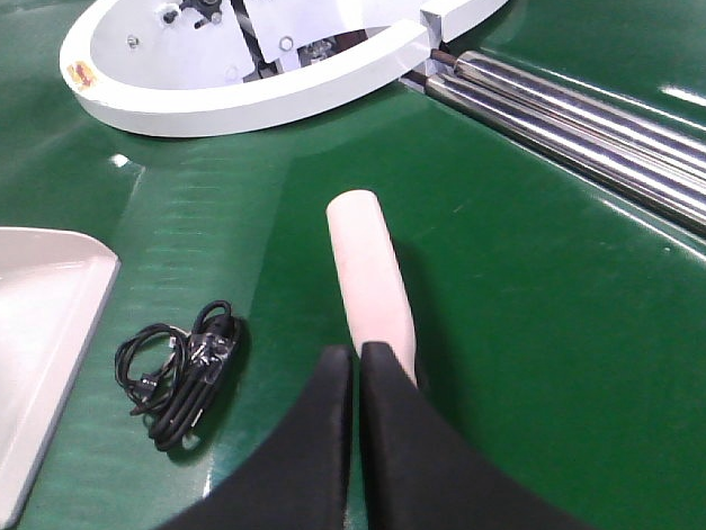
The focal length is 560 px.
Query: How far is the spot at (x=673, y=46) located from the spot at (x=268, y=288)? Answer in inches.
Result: Roughly 17.3 in in a straight line.
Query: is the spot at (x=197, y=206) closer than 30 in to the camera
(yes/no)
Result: Yes
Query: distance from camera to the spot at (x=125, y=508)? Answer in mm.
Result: Depth: 340 mm.
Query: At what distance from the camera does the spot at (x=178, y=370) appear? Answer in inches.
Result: It's 14.5 in away.
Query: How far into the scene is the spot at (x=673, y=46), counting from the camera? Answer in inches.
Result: Somewhere near 20.5 in.
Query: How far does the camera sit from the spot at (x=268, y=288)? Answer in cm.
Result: 42.9 cm.
